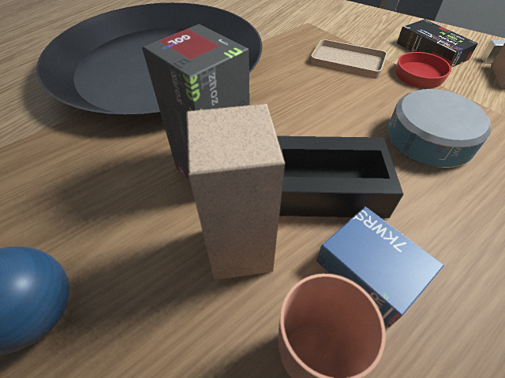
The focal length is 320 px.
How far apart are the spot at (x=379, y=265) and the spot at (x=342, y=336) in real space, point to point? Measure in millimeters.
52
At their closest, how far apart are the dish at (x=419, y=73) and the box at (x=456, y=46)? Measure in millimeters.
8
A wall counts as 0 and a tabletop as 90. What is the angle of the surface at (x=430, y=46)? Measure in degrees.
0
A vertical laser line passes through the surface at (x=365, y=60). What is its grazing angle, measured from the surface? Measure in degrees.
90
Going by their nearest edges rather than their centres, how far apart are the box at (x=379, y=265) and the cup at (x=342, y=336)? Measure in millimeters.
29
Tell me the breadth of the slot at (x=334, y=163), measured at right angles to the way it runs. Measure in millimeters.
32
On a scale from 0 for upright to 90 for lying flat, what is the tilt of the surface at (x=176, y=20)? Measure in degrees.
51
